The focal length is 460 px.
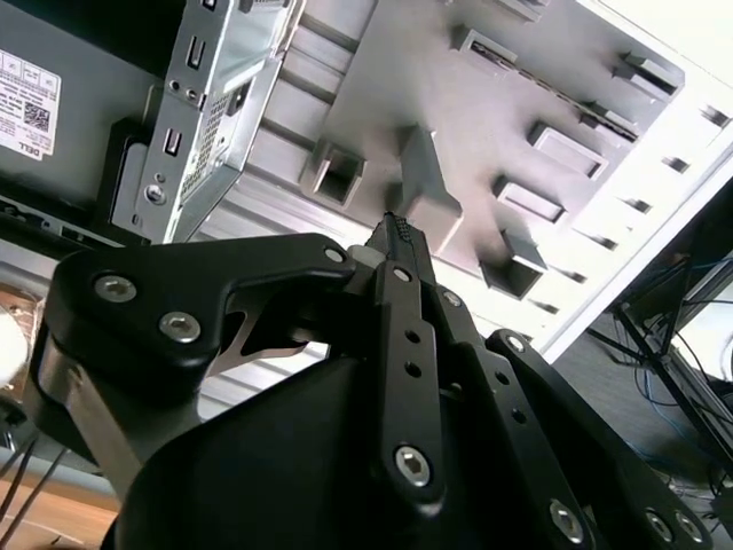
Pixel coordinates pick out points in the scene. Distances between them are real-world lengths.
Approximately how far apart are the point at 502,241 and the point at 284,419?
0.345 meters

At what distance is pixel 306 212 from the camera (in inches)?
15.25

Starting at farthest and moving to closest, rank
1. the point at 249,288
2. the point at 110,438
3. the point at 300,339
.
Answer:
1. the point at 300,339
2. the point at 249,288
3. the point at 110,438

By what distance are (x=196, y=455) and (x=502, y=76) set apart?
12.90 inches

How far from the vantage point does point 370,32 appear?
30.9cm

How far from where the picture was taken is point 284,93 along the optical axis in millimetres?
337

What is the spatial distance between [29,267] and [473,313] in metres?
0.426

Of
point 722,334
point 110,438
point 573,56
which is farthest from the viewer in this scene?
point 722,334

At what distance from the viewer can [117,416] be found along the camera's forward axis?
0.069 m

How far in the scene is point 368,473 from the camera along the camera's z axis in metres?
0.064

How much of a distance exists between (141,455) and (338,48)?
1.032ft

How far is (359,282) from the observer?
12.1 cm

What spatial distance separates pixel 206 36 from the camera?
0.164 meters

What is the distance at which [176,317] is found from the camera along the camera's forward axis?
7.7cm

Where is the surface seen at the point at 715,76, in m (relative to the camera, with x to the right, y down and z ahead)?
(0.249, -0.139, 0.320)

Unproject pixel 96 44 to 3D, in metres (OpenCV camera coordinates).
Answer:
(-0.109, -0.092, 0.182)

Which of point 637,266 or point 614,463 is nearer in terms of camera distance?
point 614,463

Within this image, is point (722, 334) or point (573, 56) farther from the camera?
point (722, 334)

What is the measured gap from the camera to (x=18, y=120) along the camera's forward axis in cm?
19.7

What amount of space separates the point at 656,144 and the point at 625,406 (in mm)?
1579

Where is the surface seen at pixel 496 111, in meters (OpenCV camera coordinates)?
(0.096, -0.117, 0.331)

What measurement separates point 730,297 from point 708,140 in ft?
3.757

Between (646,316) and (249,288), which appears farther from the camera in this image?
(646,316)
